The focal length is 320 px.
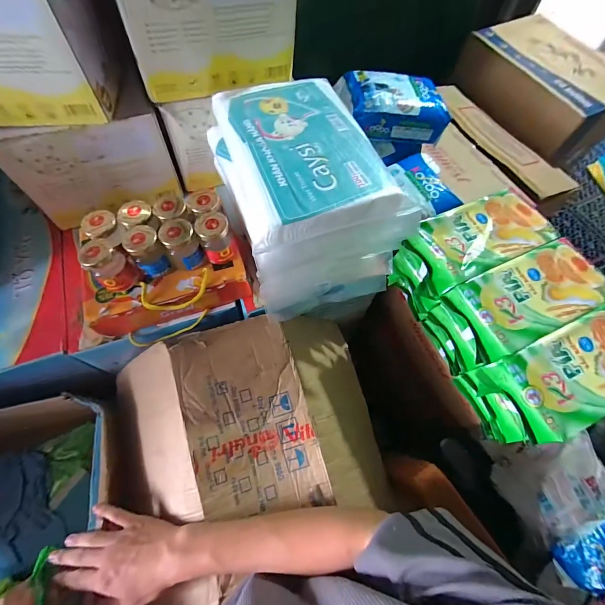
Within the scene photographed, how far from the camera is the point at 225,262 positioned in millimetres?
515

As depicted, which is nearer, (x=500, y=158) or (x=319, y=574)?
(x=319, y=574)

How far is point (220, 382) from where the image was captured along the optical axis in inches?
19.70

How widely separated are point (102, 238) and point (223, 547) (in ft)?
1.472

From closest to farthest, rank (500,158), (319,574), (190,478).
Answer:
(319,574)
(190,478)
(500,158)

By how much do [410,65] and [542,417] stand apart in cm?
114.5

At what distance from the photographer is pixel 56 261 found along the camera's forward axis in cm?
59.7

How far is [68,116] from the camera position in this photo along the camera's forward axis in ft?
1.540

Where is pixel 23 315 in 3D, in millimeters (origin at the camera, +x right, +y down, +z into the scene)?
(-484, 23, 548)

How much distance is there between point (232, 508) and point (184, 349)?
24.5cm

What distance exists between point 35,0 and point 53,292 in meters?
0.413

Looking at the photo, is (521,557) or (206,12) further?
(521,557)

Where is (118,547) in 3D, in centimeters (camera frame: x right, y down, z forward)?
(-24.8, 33.0, 42.6)

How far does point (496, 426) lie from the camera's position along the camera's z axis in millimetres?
465

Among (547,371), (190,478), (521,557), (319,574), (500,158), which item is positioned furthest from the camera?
(500,158)

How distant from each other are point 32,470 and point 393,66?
1513 millimetres

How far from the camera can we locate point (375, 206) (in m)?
0.421

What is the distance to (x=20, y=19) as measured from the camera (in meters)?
0.366

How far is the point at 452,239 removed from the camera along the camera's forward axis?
18.21 inches

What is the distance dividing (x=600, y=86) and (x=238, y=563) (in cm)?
129.5

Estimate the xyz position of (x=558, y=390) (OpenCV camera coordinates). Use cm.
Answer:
(31.3, 10.7, 38.6)

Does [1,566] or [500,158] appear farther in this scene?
[500,158]

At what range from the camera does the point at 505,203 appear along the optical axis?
497mm
